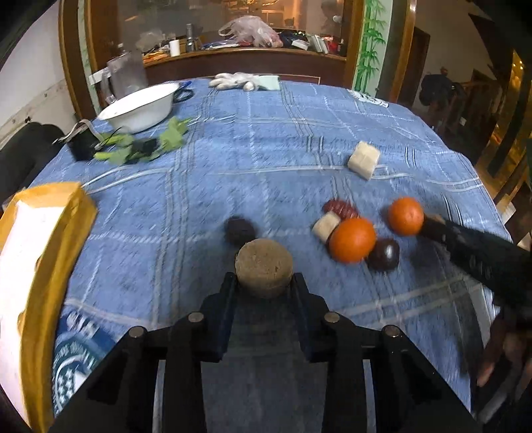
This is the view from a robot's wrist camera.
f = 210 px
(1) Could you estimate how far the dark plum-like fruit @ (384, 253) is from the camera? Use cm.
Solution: Looks like 13.0 cm.
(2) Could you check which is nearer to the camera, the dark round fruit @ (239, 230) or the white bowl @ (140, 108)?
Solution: the dark round fruit
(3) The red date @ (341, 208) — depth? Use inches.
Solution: About 6.4 in.
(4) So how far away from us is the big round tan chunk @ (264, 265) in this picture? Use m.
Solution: It's 0.107 m away.
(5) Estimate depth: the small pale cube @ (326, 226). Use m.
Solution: I'd say 0.147 m.
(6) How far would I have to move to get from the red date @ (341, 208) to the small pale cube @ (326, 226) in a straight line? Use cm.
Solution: That's roughly 2.8 cm.
